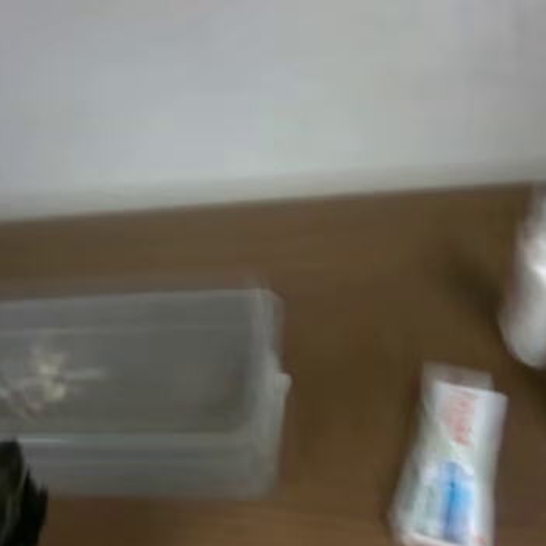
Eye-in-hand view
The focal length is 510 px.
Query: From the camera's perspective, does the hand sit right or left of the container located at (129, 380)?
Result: right
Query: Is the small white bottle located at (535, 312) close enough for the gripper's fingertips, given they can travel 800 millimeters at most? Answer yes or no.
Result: yes
